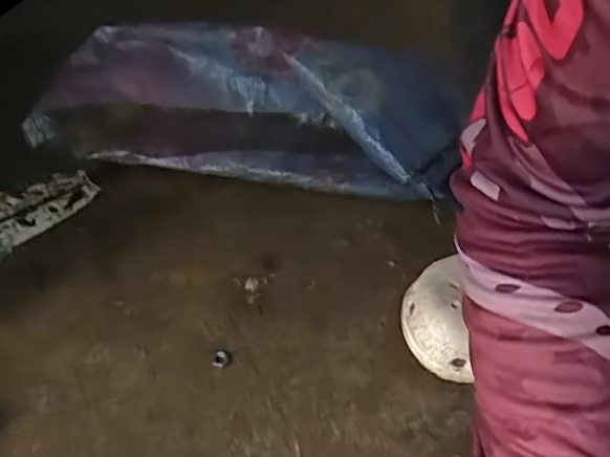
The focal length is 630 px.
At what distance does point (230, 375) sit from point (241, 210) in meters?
0.186

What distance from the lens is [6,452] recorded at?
42.7cm

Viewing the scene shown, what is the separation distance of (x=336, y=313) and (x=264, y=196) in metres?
0.150

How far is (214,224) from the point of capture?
1.973ft

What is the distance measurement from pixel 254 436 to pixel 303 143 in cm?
33.3

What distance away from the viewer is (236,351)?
1.629 feet

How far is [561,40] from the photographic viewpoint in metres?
0.267

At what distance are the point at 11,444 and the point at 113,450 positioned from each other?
0.071 metres

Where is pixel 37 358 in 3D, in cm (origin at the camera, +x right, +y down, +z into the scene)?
(-20.9, 10.2, 48.9)

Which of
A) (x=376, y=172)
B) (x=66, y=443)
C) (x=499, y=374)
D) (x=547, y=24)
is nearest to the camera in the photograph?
(x=547, y=24)

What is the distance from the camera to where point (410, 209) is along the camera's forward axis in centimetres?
63.0

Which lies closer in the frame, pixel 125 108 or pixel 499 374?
pixel 499 374

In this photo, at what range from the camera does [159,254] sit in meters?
0.576

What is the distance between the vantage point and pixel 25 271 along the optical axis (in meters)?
0.541

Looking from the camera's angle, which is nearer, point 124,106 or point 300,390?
point 300,390

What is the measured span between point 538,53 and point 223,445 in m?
0.318

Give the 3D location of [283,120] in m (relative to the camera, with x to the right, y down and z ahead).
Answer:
(-0.024, -0.119, 0.688)

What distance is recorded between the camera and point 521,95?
29.8 cm

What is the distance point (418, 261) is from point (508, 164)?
0.856 ft

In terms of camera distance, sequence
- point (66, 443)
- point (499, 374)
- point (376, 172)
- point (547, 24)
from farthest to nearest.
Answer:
point (376, 172)
point (66, 443)
point (499, 374)
point (547, 24)

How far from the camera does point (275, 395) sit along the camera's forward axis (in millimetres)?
469

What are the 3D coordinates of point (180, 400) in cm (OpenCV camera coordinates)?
(-9.1, 12.6, 45.7)

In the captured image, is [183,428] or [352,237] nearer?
[183,428]
